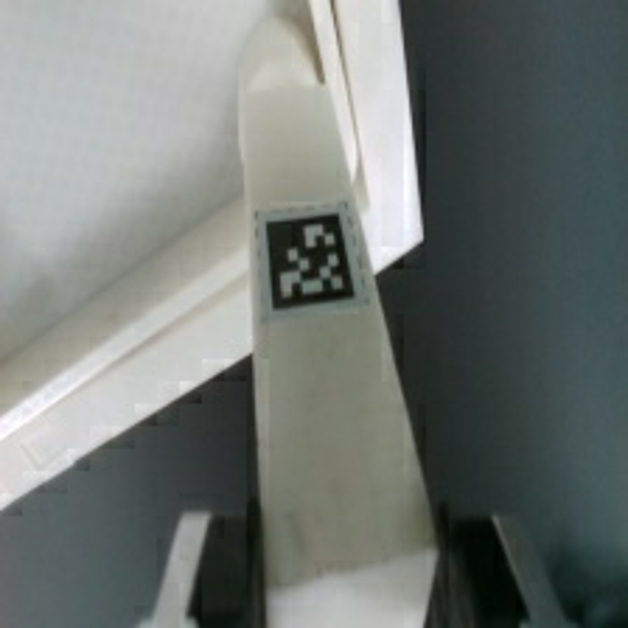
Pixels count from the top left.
- estimated depth of the held leg seen at (332, 421): 8.4 centimeters
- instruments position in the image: not visible
